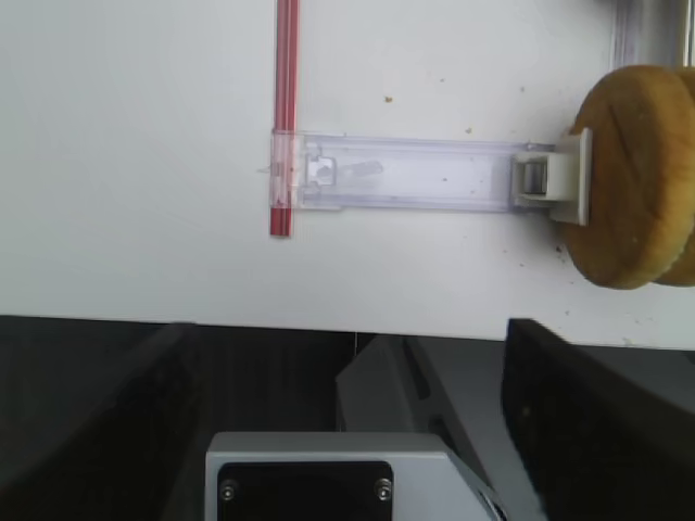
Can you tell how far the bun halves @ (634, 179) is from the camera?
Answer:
194 mm
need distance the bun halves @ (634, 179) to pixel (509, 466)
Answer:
393 mm
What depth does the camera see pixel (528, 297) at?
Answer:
275 mm
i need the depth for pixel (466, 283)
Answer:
274 mm
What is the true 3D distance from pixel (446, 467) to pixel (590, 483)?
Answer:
191 mm
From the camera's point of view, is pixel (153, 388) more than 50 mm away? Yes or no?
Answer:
yes
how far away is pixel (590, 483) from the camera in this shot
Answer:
82 mm
